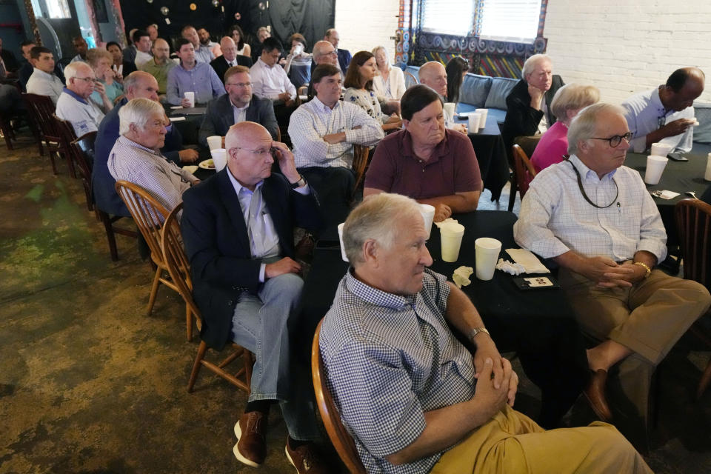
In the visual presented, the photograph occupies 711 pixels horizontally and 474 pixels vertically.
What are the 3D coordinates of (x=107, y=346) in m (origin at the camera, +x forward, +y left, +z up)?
(2.50, 1.37, -0.61)

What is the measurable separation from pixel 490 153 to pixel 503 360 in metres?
2.74

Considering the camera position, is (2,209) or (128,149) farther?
(2,209)

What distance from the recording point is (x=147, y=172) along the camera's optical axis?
7.63ft

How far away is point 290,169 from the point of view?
7.16 ft

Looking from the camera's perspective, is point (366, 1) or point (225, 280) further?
point (366, 1)

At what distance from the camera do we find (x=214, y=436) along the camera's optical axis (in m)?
1.96

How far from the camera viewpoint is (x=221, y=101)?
368 centimetres

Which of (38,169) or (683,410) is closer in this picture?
(683,410)

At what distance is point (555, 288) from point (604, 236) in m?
0.59

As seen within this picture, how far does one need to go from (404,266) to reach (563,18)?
5.82 m

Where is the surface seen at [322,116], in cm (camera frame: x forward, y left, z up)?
(335, 24, 89)

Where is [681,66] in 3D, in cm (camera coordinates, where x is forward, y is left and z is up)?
(464, -334, 175)

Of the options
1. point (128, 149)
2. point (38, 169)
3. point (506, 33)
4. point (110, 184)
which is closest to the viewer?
point (128, 149)

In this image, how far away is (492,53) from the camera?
682 centimetres

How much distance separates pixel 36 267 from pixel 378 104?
9.98 feet

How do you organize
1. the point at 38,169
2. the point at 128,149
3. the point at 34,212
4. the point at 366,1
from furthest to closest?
1. the point at 366,1
2. the point at 38,169
3. the point at 34,212
4. the point at 128,149

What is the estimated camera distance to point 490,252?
1508 millimetres

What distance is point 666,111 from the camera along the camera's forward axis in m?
3.29

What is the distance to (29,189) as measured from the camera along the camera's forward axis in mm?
4871

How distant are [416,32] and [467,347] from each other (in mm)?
7599

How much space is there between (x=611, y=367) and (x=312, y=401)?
115 centimetres

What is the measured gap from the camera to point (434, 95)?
86.7 inches
